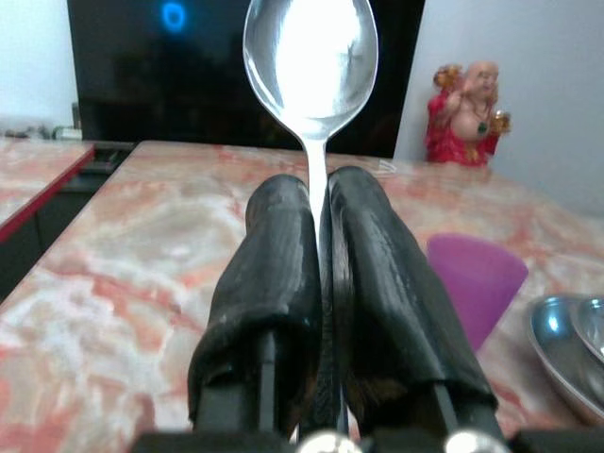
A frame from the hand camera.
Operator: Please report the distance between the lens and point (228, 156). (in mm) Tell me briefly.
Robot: The photo places point (228, 156) at a depth of 813 millimetres.
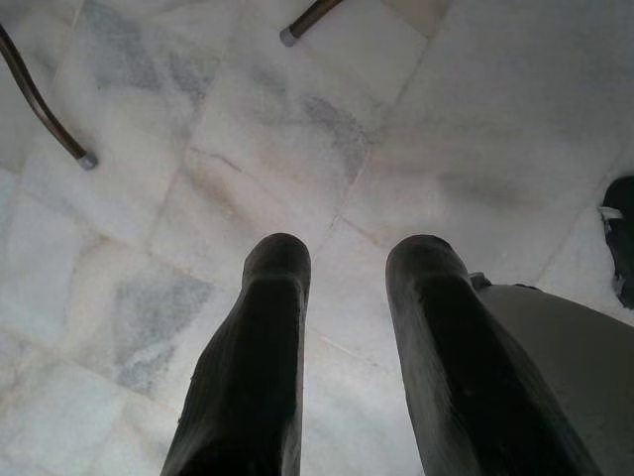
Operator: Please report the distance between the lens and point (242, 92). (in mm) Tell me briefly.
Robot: The photo places point (242, 92) at a depth of 624 millimetres.
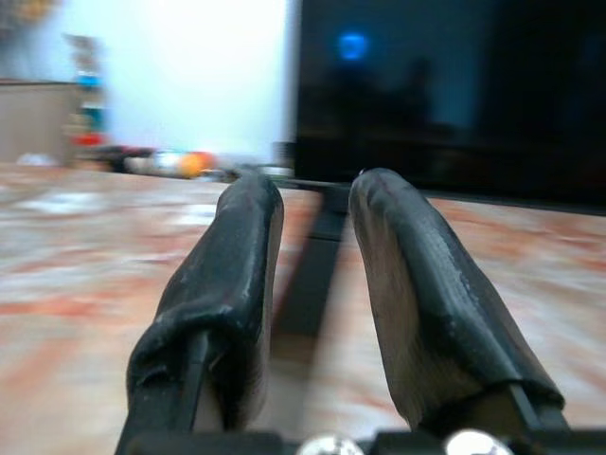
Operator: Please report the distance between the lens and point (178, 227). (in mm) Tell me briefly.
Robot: The photo places point (178, 227) at a depth of 607 millimetres.
